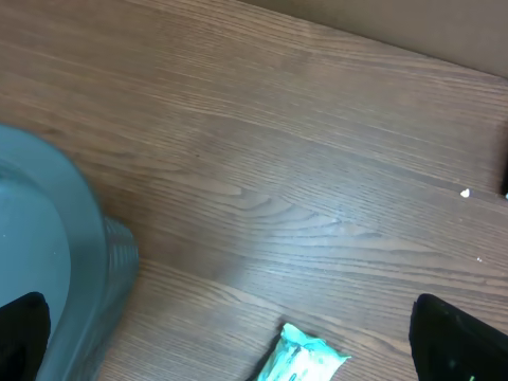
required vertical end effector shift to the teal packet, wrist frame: down: 27 cm
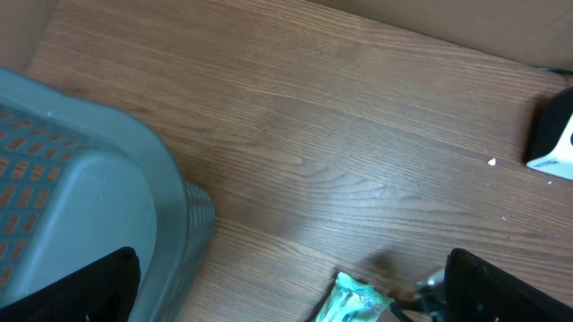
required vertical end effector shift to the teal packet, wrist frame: down: 27 cm
